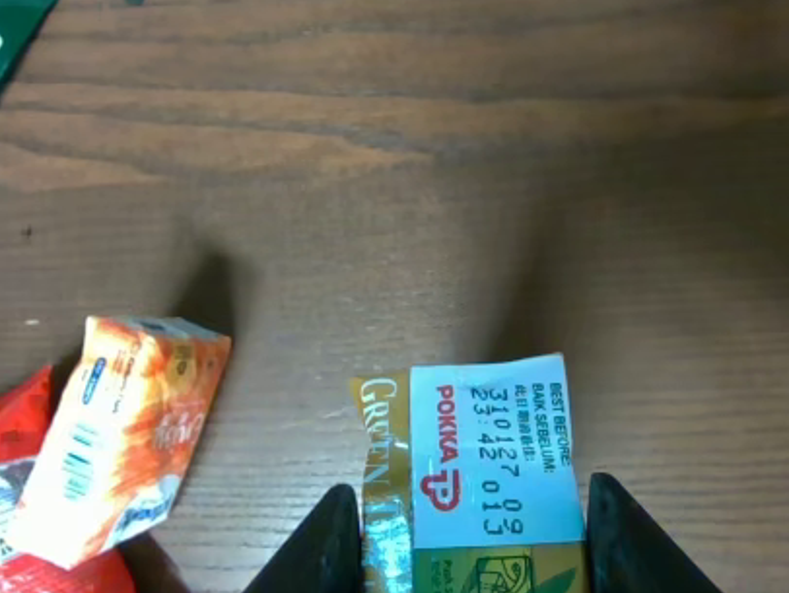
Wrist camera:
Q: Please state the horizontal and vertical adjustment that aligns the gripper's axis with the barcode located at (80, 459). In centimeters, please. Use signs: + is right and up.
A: [-11.1, -4.6]
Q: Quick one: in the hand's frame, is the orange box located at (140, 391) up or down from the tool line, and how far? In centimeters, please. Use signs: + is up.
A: -2.9
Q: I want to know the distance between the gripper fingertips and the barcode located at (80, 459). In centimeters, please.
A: 14.2
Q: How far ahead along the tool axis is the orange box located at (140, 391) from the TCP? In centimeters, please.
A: 8.6
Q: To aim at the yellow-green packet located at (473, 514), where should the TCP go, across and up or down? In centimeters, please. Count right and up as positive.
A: [0.2, 1.0]
